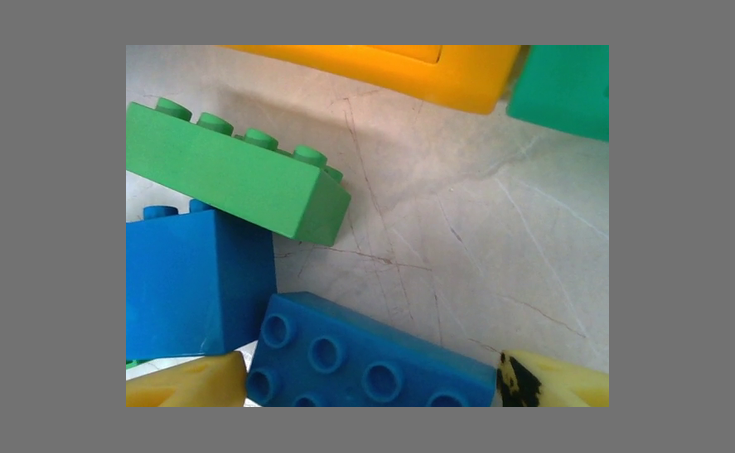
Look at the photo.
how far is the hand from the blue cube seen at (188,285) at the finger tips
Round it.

Roughly 6 cm

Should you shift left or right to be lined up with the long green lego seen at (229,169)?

Left

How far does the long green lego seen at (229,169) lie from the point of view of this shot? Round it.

Roughly 9 cm

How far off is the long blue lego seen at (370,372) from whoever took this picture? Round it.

Roughly 8 cm

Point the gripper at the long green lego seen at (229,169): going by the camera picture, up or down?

Up

